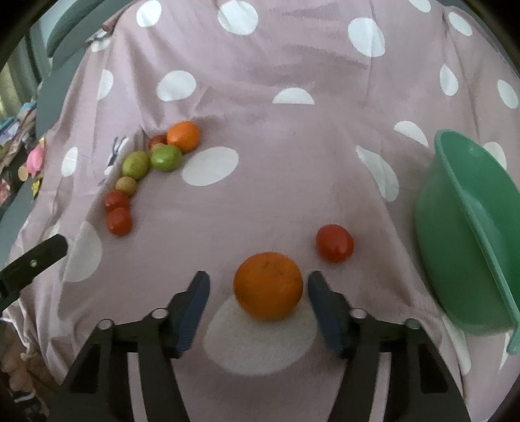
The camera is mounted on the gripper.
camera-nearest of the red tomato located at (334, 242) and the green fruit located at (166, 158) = red tomato
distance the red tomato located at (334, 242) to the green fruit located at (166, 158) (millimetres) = 198
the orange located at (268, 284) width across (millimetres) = 40
